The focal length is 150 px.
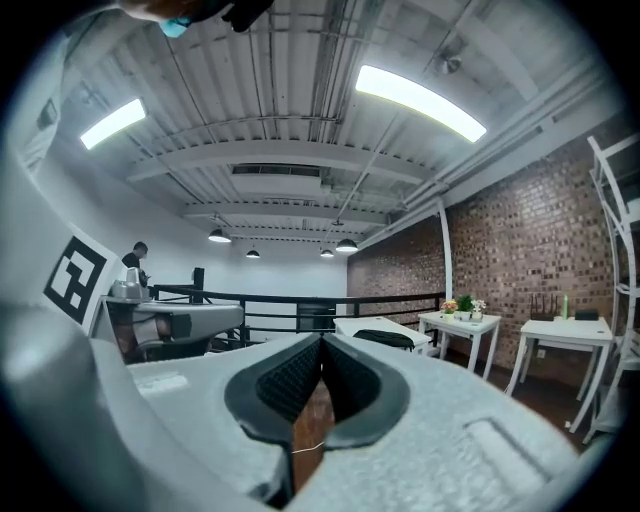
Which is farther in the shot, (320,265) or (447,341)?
(320,265)

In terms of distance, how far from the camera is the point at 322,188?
240.9 centimetres

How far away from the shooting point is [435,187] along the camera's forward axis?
1895mm

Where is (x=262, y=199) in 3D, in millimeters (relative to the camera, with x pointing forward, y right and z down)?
(3330, -1425, -1370)

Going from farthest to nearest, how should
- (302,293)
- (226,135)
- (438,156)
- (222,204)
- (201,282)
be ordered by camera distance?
1. (302,293)
2. (222,204)
3. (201,282)
4. (438,156)
5. (226,135)

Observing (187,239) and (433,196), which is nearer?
(433,196)

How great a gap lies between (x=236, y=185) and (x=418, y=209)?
130.48 inches

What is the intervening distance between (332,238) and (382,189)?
2.76 metres

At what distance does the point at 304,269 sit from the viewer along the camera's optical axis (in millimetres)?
5609

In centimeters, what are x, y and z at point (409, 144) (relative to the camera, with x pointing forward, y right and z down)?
(163.2, 120.9, -156.1)

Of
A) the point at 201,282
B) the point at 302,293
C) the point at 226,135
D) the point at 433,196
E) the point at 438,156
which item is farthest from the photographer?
the point at 302,293

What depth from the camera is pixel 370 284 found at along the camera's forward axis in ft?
16.36

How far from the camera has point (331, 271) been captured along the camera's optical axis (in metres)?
5.77

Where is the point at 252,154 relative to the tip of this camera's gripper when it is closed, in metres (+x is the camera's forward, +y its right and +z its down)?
(1.492, -0.878, -1.354)

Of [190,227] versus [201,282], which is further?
[190,227]

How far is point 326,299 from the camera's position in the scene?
1778 mm

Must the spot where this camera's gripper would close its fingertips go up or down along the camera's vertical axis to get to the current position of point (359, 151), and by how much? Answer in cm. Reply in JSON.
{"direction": "up", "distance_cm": 152.2}

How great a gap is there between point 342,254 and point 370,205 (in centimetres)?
269.4

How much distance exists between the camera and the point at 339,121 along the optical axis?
55.38 inches

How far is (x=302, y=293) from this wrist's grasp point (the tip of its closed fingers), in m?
5.57

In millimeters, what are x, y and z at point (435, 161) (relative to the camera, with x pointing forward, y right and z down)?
(1818, 1793, -1514)

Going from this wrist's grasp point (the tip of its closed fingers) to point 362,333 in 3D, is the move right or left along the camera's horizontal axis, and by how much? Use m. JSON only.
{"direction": "right", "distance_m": 0.294}

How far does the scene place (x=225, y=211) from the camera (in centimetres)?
328.9

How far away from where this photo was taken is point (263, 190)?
2355 millimetres

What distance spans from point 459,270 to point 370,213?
8.445ft

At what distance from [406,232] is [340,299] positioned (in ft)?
8.21

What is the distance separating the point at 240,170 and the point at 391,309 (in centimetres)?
439.1
